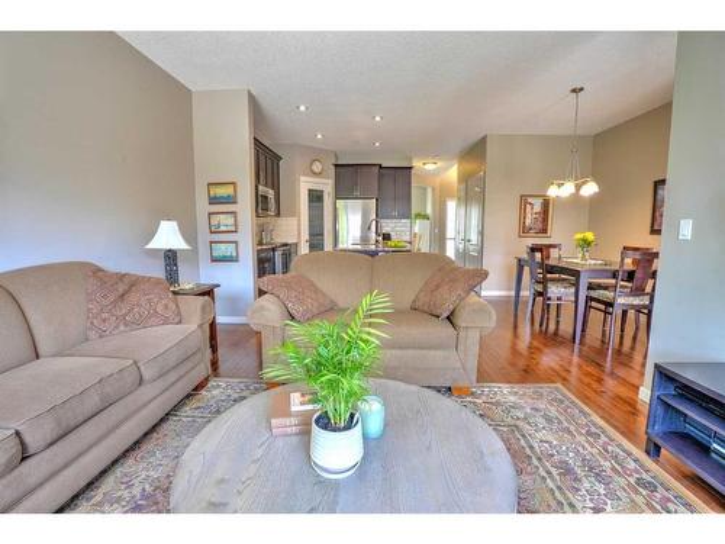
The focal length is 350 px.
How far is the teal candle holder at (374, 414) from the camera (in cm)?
112.1
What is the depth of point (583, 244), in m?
3.84
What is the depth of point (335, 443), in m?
0.93
